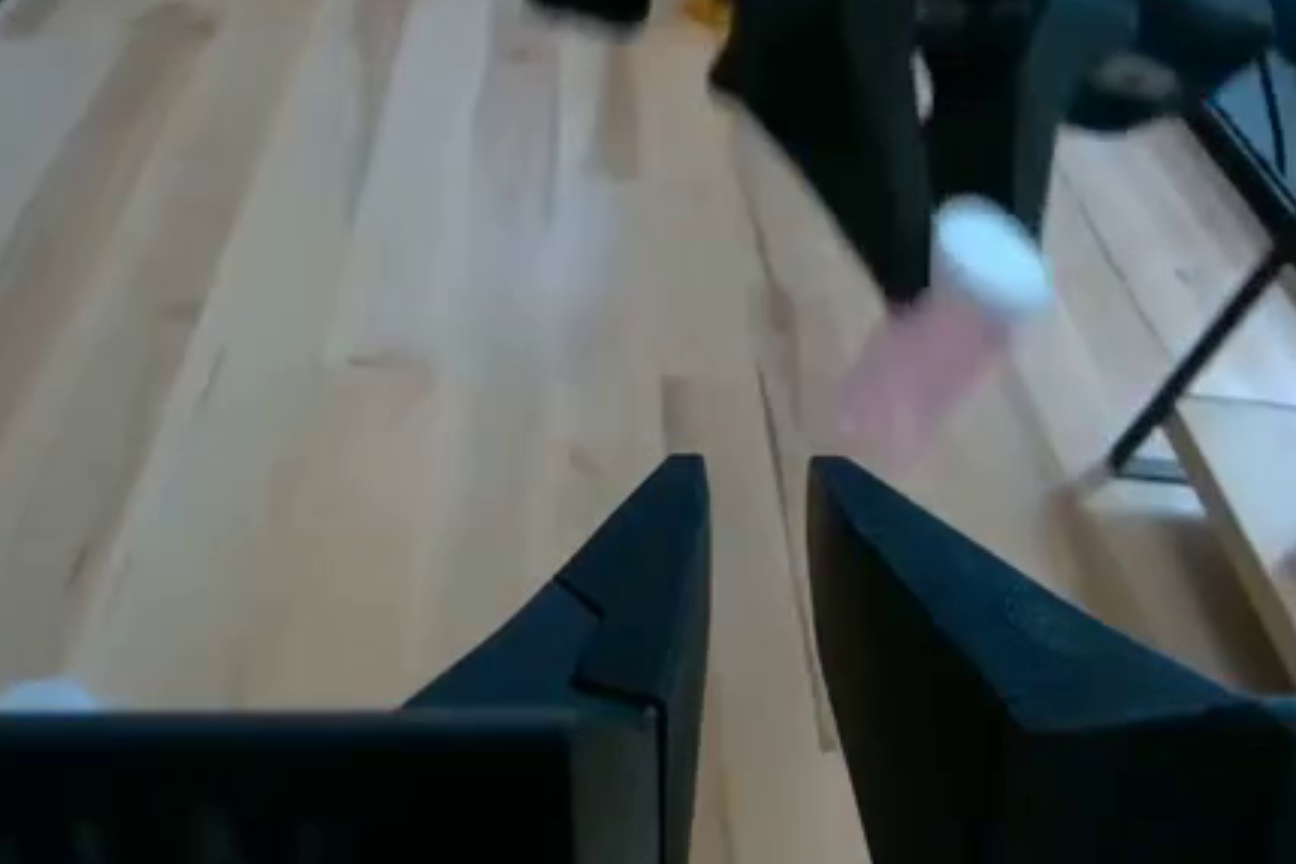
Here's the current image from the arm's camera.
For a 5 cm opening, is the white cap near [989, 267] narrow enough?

yes

